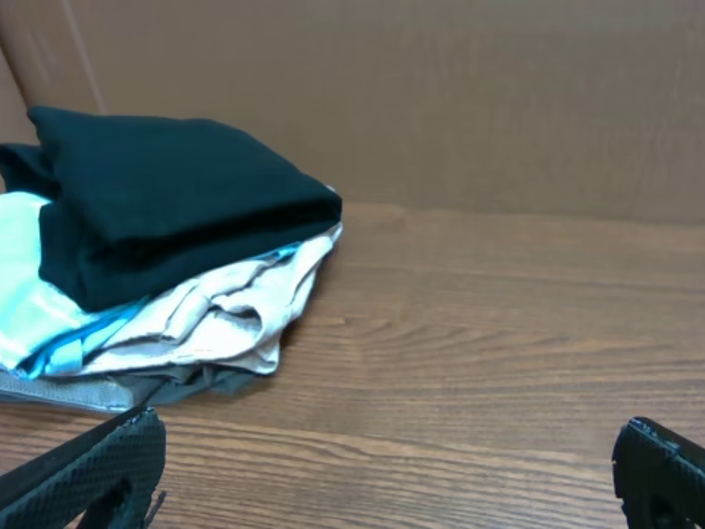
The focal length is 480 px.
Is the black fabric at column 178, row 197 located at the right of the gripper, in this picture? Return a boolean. False
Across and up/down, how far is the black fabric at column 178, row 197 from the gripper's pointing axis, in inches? Shift 6.0 in left and 1.3 in down.
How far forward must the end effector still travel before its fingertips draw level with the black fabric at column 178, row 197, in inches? 9.9 in ahead.
